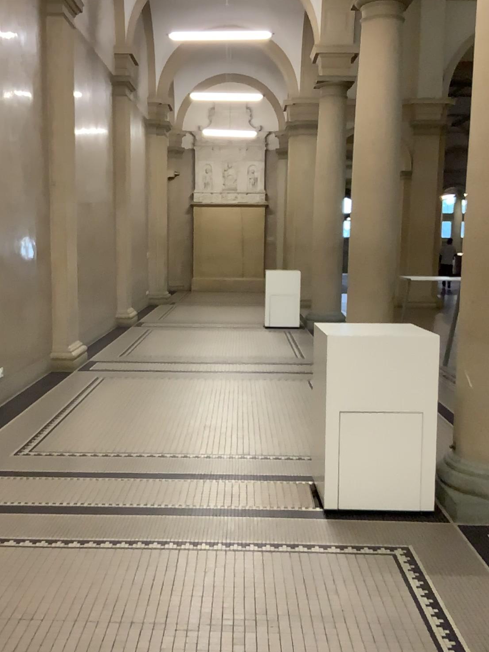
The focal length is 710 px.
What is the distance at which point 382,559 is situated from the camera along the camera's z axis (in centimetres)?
335

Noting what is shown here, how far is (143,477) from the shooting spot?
175 inches

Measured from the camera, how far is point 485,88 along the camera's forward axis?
12.4 feet

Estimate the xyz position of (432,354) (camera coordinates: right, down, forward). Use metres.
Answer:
(1.01, 0.15, 3.87)

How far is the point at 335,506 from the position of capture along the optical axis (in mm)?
3953

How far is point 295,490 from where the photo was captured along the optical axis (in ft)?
14.0

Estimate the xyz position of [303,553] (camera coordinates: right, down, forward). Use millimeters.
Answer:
(278, 1086, 3413)

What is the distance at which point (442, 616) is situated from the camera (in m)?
2.85

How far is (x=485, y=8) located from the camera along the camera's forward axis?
3761 millimetres

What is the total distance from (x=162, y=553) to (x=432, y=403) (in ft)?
5.36

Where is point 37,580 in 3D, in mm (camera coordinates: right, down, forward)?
(-908, 1111, 3088)

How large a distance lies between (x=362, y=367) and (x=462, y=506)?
3.15 ft

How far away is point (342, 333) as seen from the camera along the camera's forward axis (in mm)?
3879

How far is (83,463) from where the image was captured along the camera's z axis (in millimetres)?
4668
